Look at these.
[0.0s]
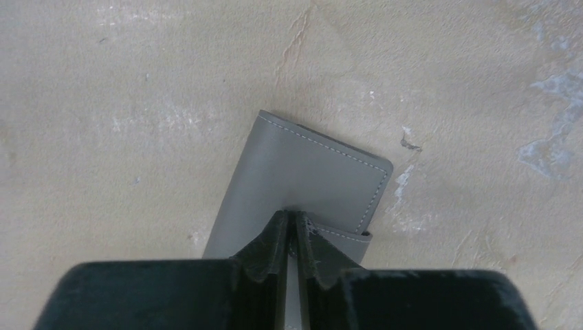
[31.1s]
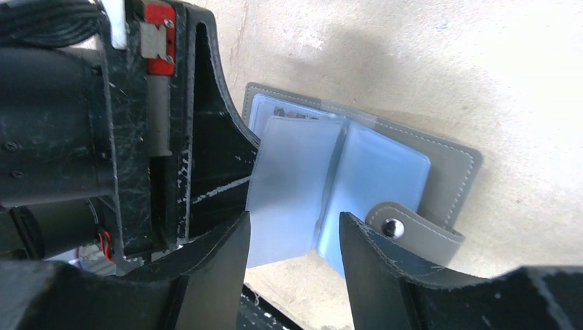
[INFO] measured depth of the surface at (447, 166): 0.157 m
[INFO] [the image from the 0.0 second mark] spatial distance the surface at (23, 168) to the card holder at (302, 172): 0.159 m
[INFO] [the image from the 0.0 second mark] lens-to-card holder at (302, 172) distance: 0.159 m
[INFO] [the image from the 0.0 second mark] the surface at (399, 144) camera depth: 0.164 m
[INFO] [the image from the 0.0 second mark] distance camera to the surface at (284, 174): 0.159 m
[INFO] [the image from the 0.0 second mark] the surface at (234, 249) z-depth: 0.166 m
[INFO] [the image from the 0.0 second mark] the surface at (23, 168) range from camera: 0.168 m
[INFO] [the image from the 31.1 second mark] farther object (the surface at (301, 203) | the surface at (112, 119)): the surface at (301, 203)
